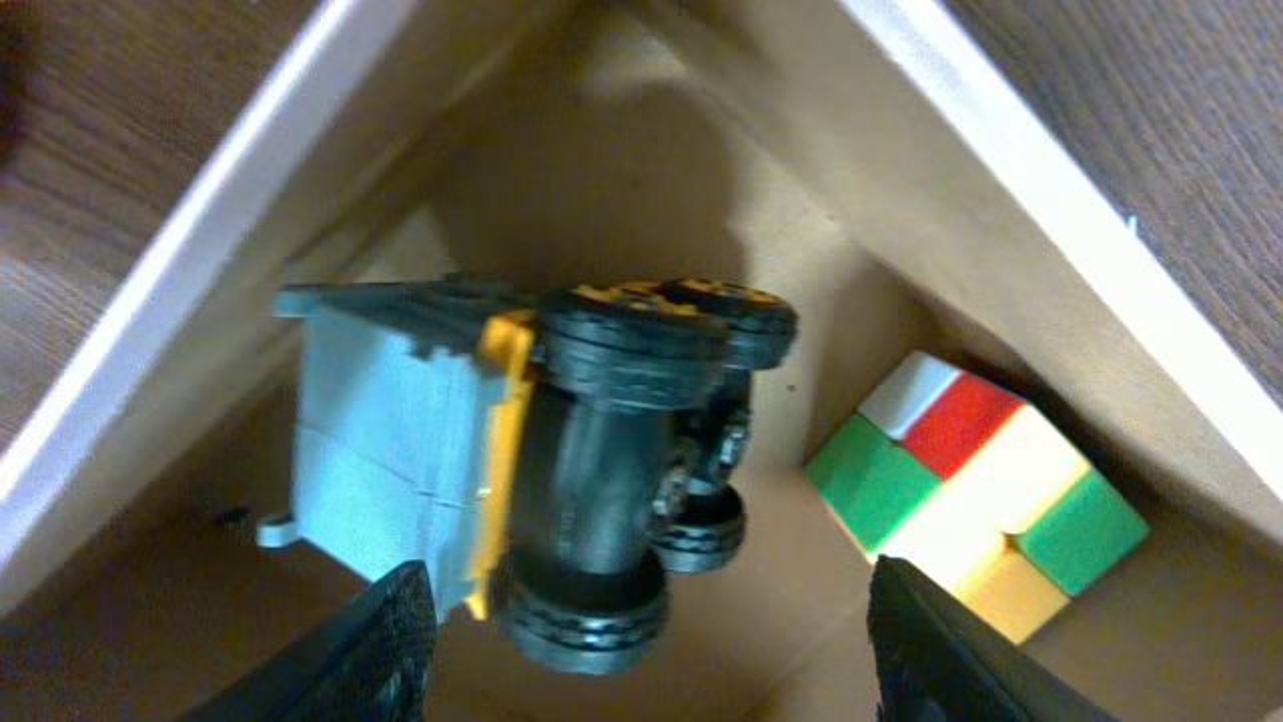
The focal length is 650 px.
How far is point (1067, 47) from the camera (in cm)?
17.1
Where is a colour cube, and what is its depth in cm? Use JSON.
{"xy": [977, 502], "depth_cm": 14.6}
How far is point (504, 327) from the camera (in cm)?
10.1
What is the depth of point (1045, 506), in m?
0.147
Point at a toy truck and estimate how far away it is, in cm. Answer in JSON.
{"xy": [542, 472], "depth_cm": 10.7}
